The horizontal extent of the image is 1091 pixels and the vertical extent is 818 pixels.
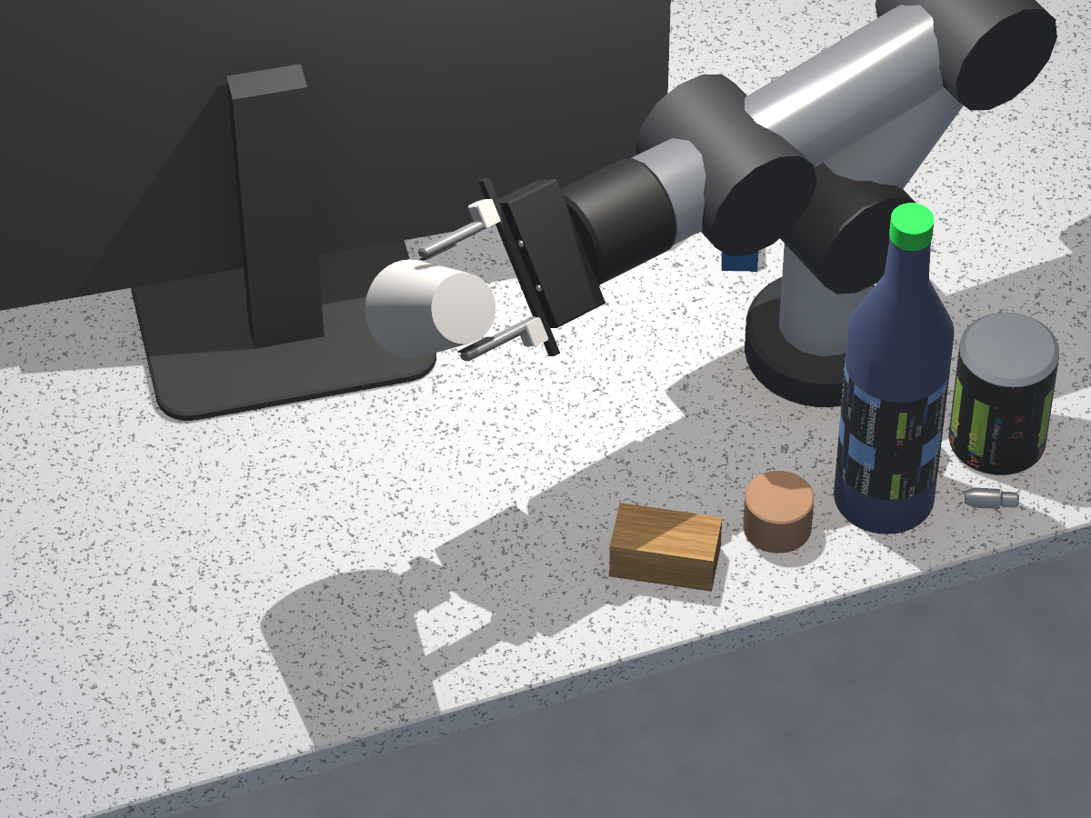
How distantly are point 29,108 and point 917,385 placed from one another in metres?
0.67

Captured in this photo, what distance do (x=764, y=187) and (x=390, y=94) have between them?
11.87 inches

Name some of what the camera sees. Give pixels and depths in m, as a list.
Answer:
- can [1003, 394]: 2.806 m
- cup [427, 308]: 2.606 m

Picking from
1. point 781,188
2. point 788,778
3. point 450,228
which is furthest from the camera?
point 788,778

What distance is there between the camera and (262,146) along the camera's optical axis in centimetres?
279.2

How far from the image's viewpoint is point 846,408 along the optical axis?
9.096ft

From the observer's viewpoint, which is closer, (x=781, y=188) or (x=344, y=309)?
(x=781, y=188)

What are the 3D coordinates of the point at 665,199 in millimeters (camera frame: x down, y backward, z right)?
(-148, -2691, 85)

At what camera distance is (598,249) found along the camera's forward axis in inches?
105.10

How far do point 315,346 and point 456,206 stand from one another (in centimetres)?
15.6

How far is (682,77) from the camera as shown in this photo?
10.382 ft

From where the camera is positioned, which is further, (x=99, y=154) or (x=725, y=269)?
(x=725, y=269)

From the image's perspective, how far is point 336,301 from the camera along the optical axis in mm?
2986

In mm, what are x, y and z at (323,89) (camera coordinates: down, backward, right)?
(-235, -2800, -164)

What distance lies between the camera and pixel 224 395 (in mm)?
2922

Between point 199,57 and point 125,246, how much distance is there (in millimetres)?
194

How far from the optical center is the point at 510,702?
275.6cm

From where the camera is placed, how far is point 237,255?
9.547 ft
